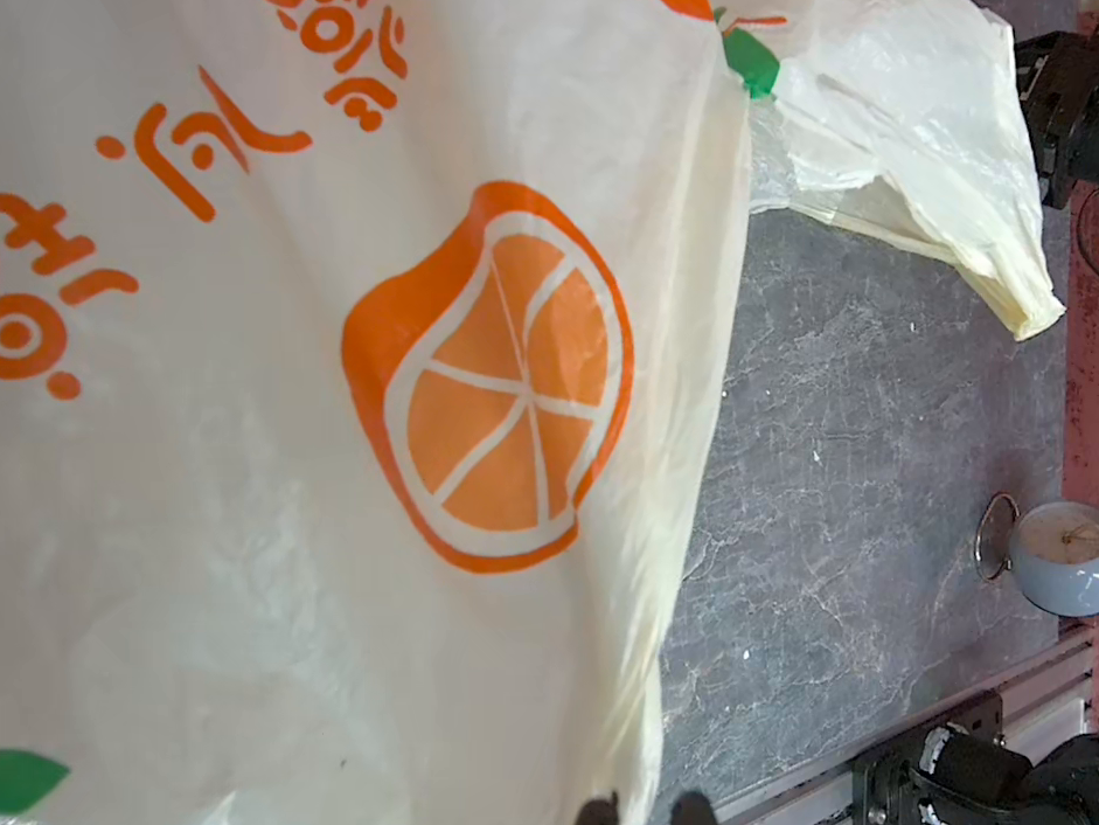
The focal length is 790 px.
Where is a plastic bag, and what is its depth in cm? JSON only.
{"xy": [141, 238], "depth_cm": 13.6}
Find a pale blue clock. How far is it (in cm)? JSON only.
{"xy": [1062, 557], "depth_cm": 61.3}
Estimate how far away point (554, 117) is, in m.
0.132
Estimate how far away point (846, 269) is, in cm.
52.6
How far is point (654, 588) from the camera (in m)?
0.115
